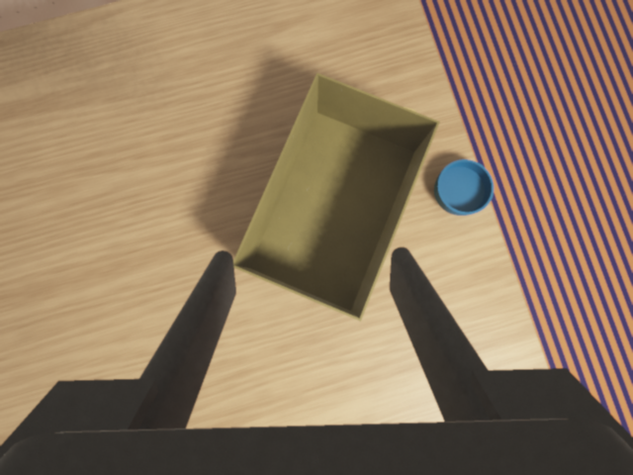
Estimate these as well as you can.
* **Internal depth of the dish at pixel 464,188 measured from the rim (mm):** 13
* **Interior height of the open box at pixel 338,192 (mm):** 70
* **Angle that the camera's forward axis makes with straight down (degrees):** 7
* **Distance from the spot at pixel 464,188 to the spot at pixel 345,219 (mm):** 123
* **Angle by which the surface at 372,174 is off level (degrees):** 0
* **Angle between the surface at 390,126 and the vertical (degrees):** 0
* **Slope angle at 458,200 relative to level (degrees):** 0
